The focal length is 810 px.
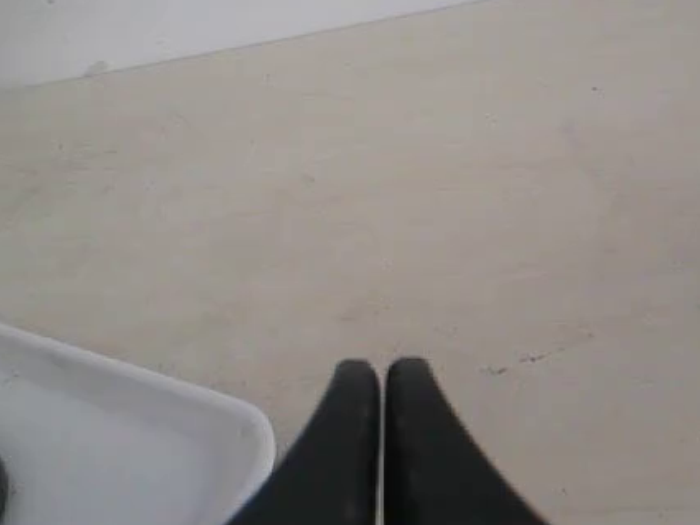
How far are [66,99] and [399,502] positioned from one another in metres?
0.629

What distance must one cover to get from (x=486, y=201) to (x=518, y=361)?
0.394 ft

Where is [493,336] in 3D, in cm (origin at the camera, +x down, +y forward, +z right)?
(3.3, 36.8, 6.5)

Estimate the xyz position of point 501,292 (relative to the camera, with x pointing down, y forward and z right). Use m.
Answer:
(0.014, 0.388, 0.073)

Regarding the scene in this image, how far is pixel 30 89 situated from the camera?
692 mm

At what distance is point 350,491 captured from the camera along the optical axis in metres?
0.083

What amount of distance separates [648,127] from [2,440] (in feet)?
1.236

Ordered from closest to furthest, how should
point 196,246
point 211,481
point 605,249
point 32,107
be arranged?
1. point 211,481
2. point 605,249
3. point 196,246
4. point 32,107

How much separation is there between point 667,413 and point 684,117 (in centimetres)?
22.4

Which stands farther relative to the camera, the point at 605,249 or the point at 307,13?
the point at 307,13

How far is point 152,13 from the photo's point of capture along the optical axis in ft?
2.142

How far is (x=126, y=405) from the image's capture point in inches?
14.99

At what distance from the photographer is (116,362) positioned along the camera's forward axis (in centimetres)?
39.5

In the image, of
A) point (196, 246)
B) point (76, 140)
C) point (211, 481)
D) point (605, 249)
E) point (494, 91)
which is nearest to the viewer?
point (211, 481)

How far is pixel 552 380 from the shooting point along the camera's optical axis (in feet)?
1.119

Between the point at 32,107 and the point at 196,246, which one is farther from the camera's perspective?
the point at 32,107

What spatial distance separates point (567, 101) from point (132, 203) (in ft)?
0.933

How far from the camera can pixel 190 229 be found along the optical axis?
483 mm

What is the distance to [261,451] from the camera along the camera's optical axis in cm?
33.7

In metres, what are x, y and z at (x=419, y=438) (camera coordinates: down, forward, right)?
(0.020, 0.094, 0.008)

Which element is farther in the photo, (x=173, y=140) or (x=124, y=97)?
(x=124, y=97)

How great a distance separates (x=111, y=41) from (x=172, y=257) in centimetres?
28.8

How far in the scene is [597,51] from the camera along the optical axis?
1.818 ft
